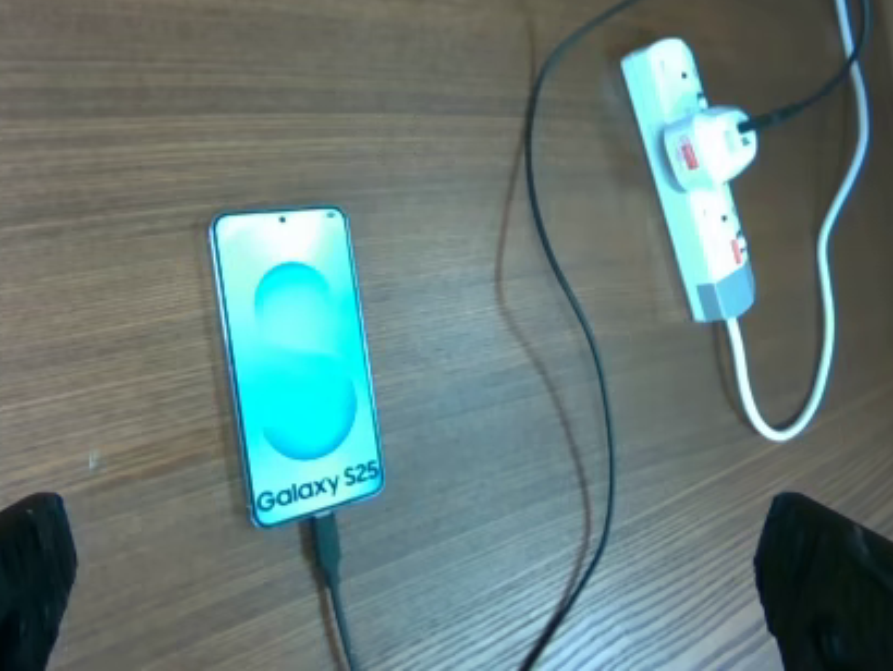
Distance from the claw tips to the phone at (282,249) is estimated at 10.0 inches.
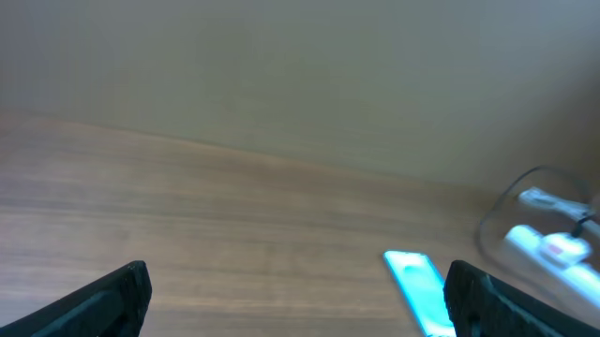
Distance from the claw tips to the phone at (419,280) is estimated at 13.9 inches.
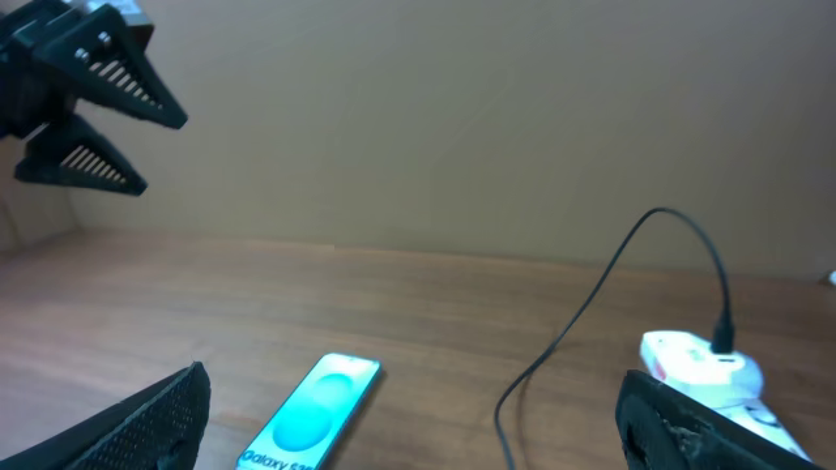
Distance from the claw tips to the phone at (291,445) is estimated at 11.9 inches.
